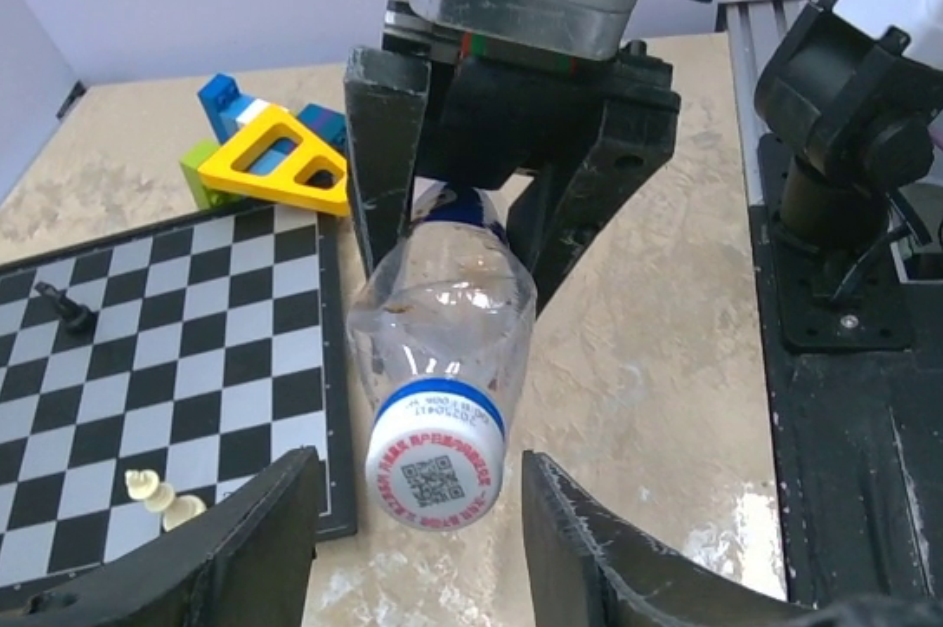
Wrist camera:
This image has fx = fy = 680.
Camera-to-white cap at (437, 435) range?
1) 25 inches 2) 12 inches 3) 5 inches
3)
